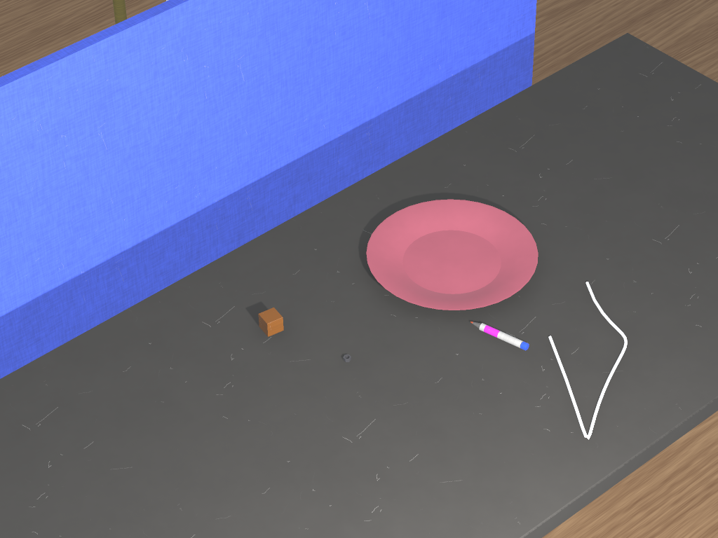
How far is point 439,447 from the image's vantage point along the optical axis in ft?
7.80

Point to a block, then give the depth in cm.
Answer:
(271, 321), 252.5 cm

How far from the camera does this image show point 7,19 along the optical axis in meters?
4.43

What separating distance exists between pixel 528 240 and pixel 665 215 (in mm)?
220

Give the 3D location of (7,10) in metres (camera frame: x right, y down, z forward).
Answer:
(-0.840, -0.617, 4.459)

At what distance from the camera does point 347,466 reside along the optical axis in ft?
7.73

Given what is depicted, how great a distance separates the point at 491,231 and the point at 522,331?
8.11 inches

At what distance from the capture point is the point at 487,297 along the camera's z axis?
257.3cm

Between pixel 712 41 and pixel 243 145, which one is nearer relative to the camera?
pixel 243 145

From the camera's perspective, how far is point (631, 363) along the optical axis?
2489 mm

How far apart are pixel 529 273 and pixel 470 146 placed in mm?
328

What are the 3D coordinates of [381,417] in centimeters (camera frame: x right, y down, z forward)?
(2.9, 19.2, 242.0)

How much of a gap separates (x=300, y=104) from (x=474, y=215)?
1.333 feet

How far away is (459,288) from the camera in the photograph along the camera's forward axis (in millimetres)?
2602

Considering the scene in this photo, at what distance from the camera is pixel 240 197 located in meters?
2.98

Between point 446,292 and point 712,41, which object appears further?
point 712,41

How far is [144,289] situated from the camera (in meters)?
2.93

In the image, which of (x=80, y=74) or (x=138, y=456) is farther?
(x=80, y=74)
